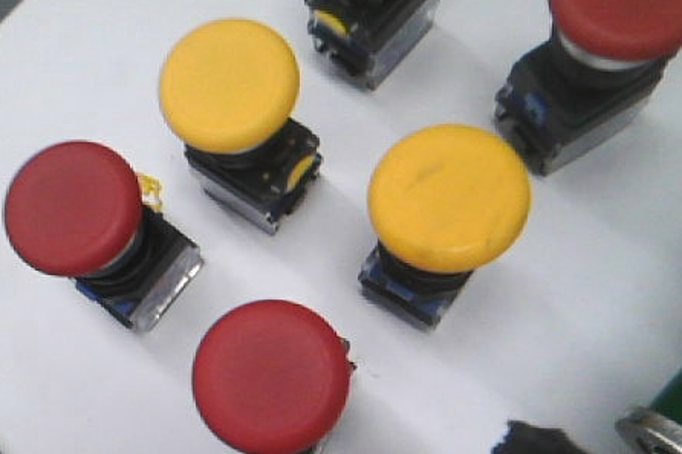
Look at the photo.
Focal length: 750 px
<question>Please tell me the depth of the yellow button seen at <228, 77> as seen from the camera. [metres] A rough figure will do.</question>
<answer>0.20 metres</answer>
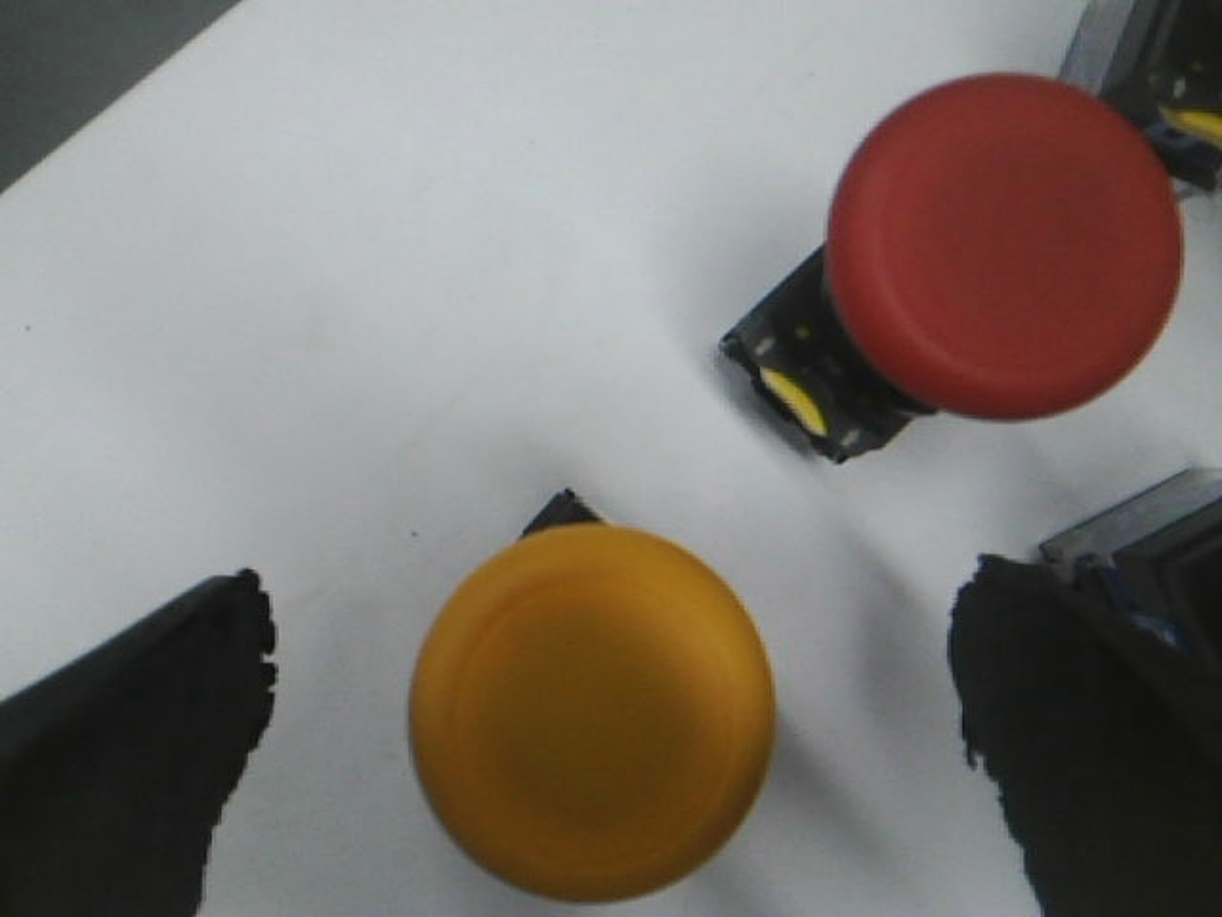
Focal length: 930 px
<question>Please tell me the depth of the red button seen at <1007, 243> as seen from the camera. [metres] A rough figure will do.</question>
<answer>0.10 metres</answer>
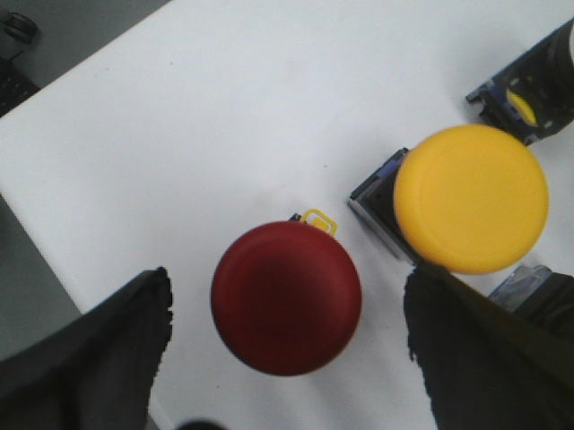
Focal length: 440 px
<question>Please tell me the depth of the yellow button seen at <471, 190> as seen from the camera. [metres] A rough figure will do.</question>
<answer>0.11 metres</answer>
